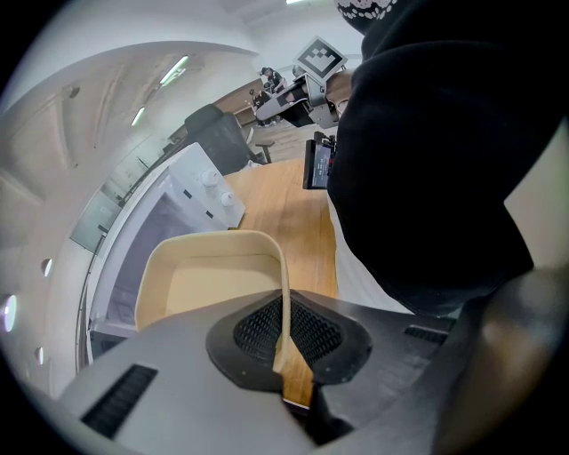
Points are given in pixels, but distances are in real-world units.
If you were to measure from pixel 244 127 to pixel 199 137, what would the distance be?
343.8 centimetres

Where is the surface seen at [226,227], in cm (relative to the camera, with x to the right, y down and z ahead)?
(-17.1, 0.9, 37.9)

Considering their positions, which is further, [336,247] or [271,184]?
[271,184]

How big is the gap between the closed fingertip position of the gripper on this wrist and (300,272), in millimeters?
175

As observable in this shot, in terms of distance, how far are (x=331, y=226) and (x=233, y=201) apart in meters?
0.263

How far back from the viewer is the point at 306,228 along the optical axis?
330 mm

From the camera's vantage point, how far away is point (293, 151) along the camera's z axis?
2.079m

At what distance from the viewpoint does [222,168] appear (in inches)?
45.34

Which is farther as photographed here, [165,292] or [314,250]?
[314,250]

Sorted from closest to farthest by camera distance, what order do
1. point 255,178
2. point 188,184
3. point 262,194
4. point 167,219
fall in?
point 188,184
point 167,219
point 262,194
point 255,178

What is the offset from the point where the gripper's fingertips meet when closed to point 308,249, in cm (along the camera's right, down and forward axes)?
(4.8, 0.3, 19.0)

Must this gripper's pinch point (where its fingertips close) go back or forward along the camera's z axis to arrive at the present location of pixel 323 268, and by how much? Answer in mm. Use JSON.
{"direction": "forward", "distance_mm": 155}

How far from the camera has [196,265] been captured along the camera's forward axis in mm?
143

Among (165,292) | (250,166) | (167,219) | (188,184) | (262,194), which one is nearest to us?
(165,292)

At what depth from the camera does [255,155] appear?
1290 mm

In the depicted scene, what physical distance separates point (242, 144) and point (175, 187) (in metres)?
1.137

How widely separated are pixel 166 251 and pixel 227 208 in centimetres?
22.4

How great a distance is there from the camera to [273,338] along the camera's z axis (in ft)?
0.271

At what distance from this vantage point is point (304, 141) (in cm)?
218.8

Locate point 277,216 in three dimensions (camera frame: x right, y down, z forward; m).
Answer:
(-0.017, -0.025, 0.383)

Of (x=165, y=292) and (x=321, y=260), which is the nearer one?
(x=165, y=292)

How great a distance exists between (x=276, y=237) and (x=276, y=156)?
2.185 m

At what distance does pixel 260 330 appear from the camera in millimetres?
71

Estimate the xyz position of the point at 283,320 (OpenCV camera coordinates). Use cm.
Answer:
(0.0, 7.6, 9.3)

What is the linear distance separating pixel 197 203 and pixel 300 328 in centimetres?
33.0

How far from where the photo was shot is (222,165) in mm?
1140

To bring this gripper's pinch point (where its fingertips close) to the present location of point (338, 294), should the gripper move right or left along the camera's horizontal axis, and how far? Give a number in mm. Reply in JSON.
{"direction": "right", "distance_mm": 96}
